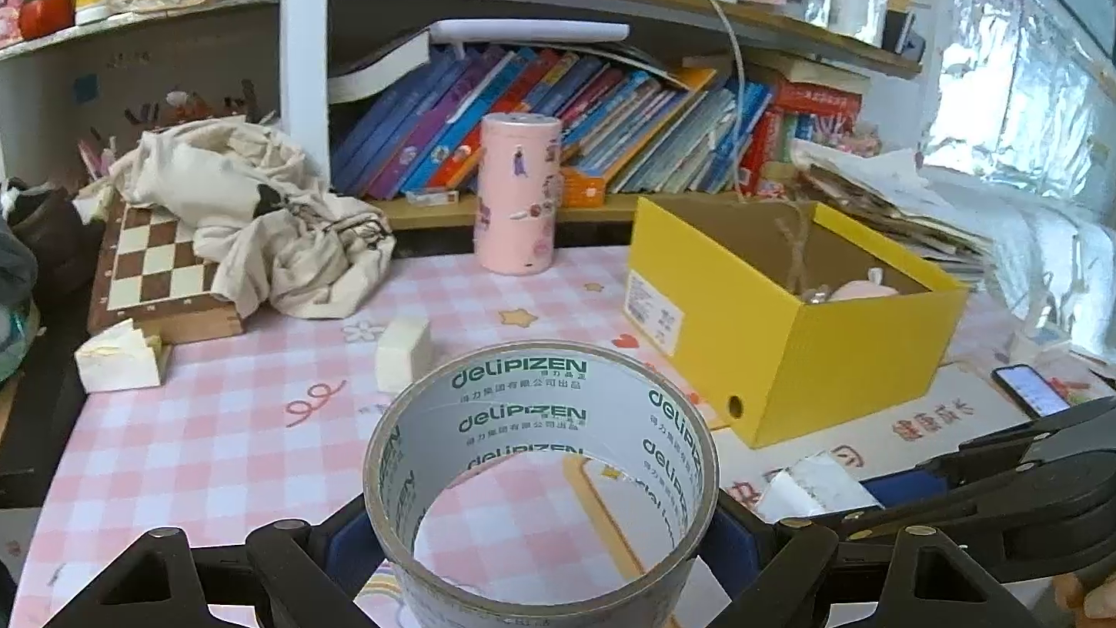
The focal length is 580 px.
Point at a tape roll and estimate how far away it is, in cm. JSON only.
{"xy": [498, 402], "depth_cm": 16.0}
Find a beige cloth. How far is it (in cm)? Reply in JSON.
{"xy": [319, 252], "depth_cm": 49.8}
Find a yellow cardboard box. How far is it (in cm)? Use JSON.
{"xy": [716, 273], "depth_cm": 41.5}
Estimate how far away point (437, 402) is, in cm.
14.8
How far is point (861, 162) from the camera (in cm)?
82.4
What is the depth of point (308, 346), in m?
0.47
